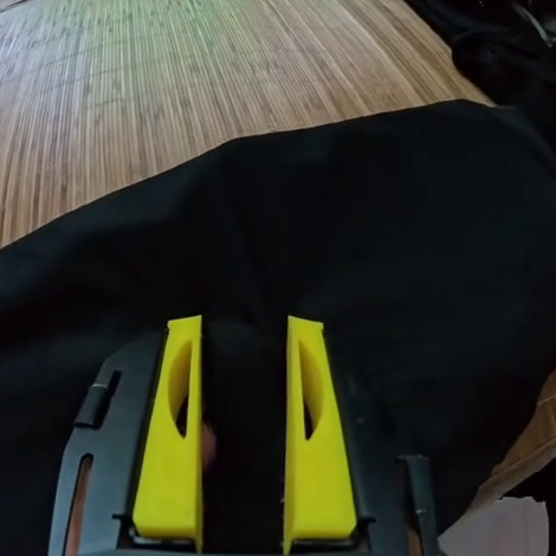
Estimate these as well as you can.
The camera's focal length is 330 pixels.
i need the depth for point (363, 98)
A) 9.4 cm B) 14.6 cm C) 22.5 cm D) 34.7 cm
D
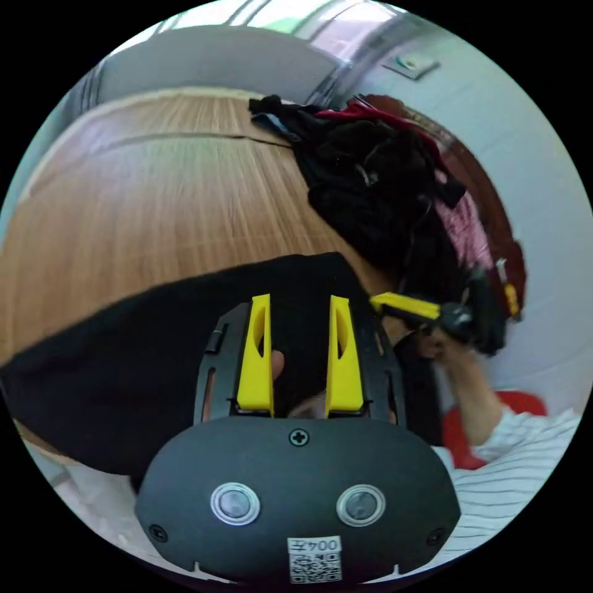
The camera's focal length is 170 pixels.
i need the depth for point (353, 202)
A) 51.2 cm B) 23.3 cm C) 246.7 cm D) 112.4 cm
A
